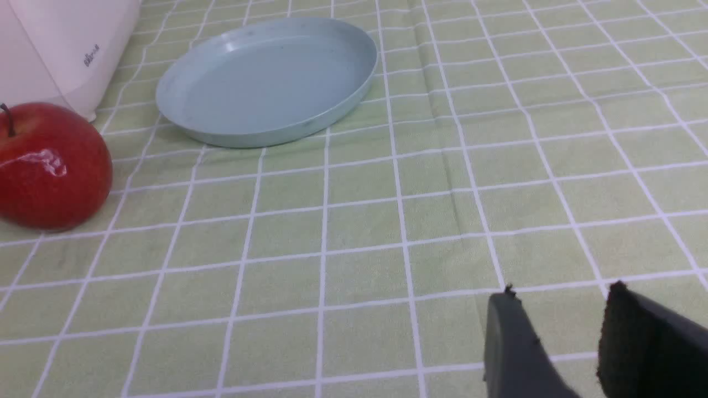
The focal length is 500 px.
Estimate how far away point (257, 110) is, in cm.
41.4
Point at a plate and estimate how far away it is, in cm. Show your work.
Location: (271, 80)
Opposite edges: (159, 108), (378, 58)
Size in the image = sqrt((378 - 159)^2 + (108 - 58)^2) = 225 px
Physical size: about 18.4 cm
Depth = focal length * physical size / size in the image = 500 * 18.4 / 225 = 40.9 cm
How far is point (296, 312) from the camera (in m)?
0.267
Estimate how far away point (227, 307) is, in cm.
27.5
